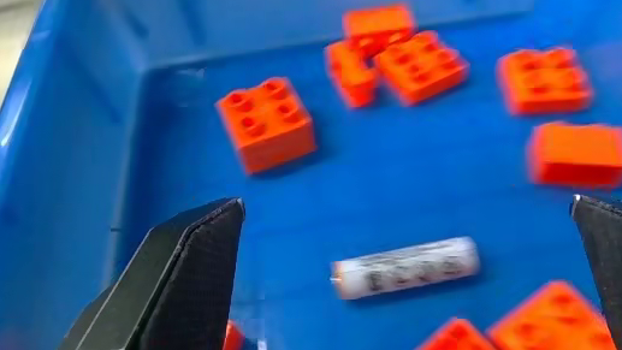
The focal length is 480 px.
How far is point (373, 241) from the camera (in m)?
0.182
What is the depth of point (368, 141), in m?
0.212
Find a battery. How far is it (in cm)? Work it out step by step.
Position in the image: (404, 267)
Opposite edges: (333, 283), (478, 254)
Span in the image = √((478 - 333)² + (283 - 254)²) = 148 px
True span ≈ 5.2 cm
Depth = focal length · true span / span in the image = 480 · 5.2 / 148 = 16.9 cm
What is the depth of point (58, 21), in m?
0.185
